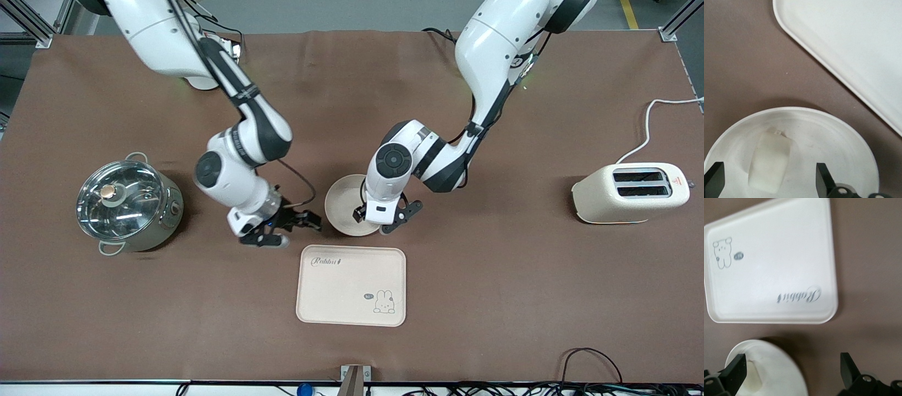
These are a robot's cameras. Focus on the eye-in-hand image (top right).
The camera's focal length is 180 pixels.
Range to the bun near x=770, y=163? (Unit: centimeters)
17 cm from the camera.
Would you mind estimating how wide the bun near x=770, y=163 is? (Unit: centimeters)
That'd be about 3 cm.
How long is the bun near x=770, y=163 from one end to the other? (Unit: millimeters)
Roughly 61 mm.
